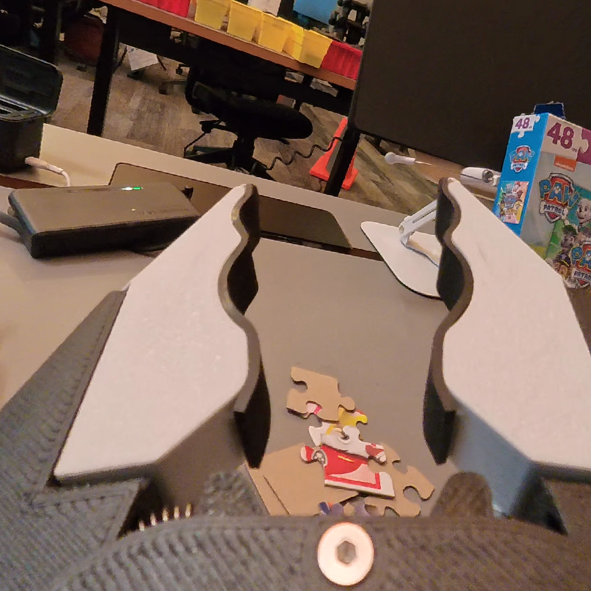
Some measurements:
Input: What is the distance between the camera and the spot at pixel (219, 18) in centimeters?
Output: 146.2 centimeters
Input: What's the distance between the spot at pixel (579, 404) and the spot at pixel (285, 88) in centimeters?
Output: 182.2 centimeters
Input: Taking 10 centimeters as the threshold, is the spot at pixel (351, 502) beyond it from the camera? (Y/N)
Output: Y
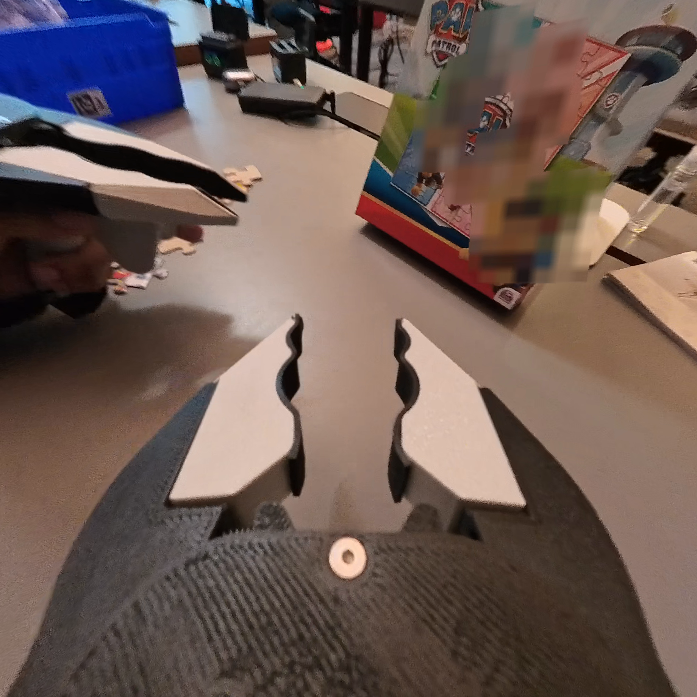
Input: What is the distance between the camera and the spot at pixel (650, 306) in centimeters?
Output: 27.2 centimeters
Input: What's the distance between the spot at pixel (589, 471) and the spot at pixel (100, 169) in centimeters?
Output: 32.3 centimeters
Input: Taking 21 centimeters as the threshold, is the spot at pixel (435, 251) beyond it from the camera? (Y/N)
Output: Y
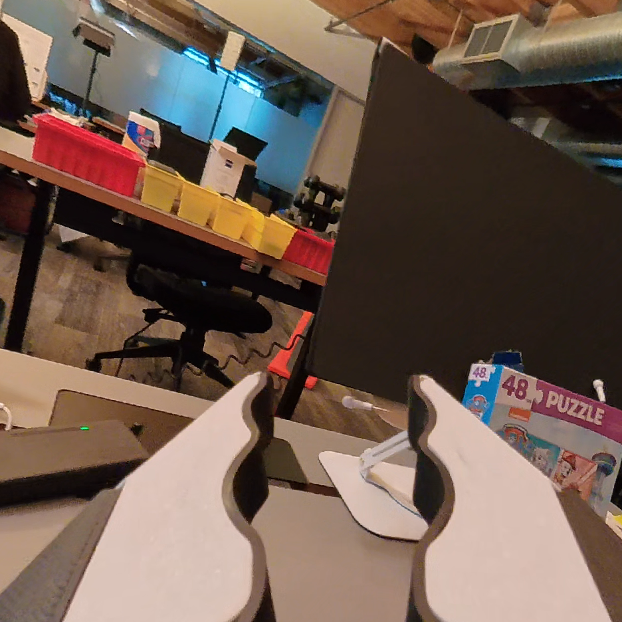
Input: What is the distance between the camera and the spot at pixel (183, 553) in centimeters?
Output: 7.6 centimeters
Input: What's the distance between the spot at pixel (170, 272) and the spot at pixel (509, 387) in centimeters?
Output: 201.6 centimeters
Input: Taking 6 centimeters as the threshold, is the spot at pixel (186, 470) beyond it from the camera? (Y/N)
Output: Y
